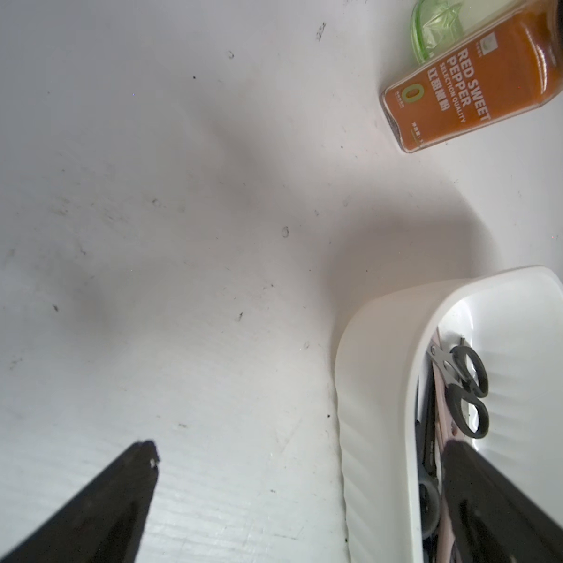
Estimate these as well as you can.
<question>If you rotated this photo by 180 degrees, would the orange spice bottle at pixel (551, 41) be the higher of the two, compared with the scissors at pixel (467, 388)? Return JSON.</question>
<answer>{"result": "no"}</answer>
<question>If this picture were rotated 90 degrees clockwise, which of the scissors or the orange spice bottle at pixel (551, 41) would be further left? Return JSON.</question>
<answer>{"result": "the scissors"}</answer>
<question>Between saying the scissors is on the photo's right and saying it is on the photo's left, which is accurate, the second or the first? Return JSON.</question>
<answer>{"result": "the first"}</answer>
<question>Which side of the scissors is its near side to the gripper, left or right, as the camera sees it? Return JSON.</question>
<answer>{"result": "left"}</answer>
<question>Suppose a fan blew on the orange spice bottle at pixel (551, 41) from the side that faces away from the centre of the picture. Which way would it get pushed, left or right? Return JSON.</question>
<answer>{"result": "left"}</answer>
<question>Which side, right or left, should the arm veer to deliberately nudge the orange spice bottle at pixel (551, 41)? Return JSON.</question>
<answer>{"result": "right"}</answer>
